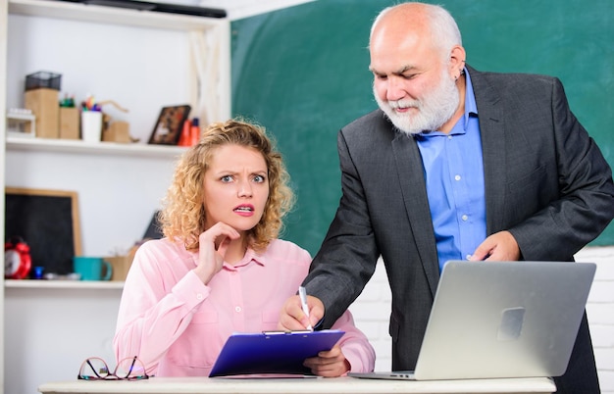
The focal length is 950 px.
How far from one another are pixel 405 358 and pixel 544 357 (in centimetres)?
65

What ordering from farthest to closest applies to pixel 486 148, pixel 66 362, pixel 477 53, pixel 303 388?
pixel 66 362, pixel 477 53, pixel 486 148, pixel 303 388

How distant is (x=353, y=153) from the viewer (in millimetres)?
2467

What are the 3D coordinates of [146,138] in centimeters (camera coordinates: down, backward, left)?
(-29, -477, 81)

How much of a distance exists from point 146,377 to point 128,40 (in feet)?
10.6

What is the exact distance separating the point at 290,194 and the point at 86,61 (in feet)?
7.70

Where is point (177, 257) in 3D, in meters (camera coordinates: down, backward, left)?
(0.15, -2.35, 0.32)

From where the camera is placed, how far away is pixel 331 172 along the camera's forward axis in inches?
166

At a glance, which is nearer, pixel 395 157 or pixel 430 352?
pixel 430 352

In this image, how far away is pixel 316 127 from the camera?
4.30 metres

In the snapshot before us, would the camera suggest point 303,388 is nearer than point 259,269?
Yes

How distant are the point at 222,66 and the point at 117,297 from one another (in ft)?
4.10

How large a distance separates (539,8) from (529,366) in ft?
7.20

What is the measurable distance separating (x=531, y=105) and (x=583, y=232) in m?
0.35

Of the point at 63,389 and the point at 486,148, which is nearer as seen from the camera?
the point at 63,389

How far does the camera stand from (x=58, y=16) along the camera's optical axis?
4.54m

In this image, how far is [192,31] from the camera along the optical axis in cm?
485

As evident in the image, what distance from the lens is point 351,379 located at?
1679 mm

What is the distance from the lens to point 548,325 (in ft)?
5.65

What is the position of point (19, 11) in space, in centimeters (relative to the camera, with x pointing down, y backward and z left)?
(-87, -443, 134)

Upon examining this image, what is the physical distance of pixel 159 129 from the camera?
4.66 meters

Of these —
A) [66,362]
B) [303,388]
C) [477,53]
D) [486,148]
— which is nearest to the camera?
[303,388]

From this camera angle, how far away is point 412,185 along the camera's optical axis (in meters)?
2.32
